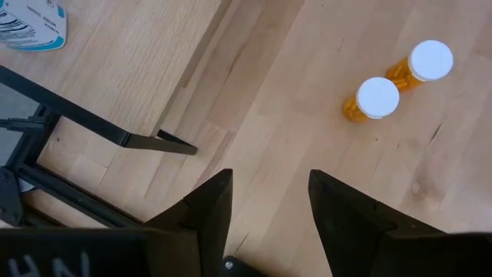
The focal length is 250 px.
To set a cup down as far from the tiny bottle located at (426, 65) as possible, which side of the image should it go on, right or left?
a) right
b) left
b)
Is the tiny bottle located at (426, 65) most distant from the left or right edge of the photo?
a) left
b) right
a)
